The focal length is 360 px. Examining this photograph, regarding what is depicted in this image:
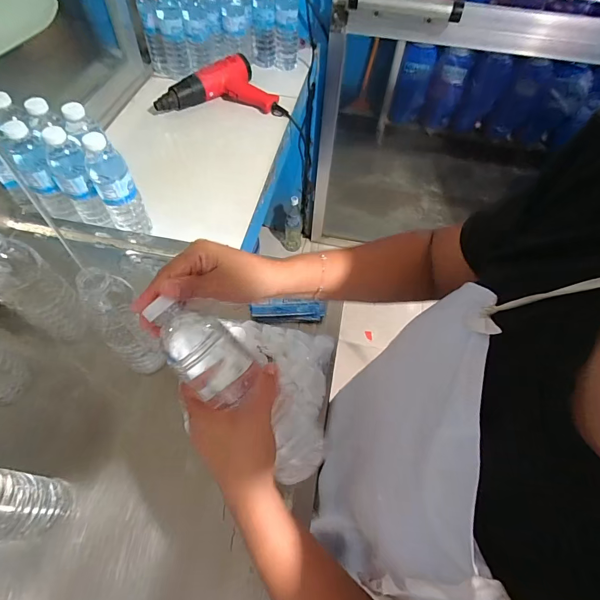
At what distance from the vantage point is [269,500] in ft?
0.915

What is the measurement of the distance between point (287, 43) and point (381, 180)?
1158mm

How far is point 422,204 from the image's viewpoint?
197.2cm

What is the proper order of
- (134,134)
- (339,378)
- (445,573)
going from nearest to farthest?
(445,573), (134,134), (339,378)

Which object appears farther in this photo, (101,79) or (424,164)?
(424,164)

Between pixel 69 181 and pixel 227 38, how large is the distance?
2.071 ft

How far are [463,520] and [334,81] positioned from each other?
1.370 m

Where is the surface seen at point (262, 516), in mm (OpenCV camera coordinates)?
(-29, 164, 276)

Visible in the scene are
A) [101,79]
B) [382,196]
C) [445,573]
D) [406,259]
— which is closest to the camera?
[445,573]

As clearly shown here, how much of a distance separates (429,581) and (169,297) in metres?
0.271

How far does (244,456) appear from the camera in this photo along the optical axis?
0.281 m

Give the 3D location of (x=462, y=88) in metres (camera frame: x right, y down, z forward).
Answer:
(0.837, -1.088, 1.868)

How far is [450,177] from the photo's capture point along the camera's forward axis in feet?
6.830

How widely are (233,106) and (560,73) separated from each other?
172.2 cm

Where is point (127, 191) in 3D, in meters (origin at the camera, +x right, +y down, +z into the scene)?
(-0.281, -0.177, 0.590)

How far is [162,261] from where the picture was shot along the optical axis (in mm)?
629

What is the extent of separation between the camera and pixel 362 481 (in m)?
0.334

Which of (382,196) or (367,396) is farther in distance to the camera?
(382,196)

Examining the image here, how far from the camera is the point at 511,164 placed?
2072mm

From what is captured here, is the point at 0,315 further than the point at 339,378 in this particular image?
No

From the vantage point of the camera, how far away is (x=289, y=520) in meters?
0.277

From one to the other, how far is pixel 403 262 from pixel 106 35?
3.664 ft

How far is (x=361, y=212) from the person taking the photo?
6.055 ft
